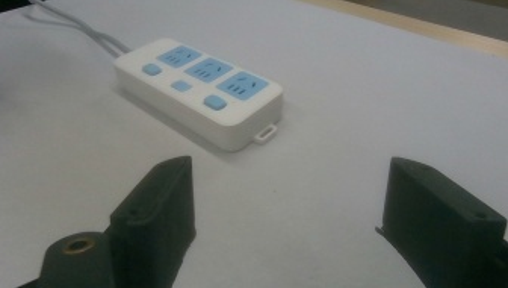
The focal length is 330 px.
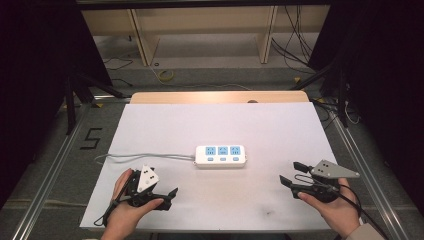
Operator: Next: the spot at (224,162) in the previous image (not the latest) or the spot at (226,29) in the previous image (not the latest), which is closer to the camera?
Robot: spot at (224,162) in the previous image (not the latest)
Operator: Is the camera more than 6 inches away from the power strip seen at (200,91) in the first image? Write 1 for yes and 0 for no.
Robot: 1
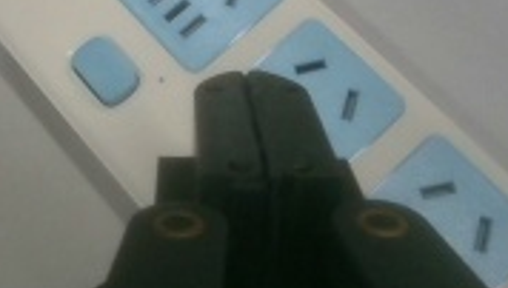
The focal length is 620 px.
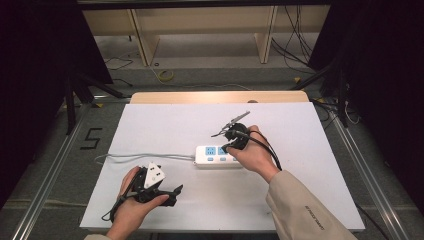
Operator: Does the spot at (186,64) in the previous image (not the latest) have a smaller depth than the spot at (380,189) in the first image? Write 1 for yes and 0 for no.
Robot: 1
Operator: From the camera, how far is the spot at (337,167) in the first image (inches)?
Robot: 9.9
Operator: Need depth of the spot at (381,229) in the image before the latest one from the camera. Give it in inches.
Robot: 2.9
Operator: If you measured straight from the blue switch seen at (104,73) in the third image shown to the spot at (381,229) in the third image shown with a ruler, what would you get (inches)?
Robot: 4.1
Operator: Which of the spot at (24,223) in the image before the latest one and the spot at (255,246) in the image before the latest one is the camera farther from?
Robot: spot at (24,223) in the image before the latest one
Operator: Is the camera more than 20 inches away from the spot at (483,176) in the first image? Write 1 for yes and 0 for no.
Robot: 0
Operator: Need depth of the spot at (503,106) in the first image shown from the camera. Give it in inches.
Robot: 11.9
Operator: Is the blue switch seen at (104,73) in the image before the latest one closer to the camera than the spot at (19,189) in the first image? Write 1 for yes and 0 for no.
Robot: 1
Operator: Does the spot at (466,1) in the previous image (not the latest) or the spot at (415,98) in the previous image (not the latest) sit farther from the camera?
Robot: spot at (466,1) in the previous image (not the latest)
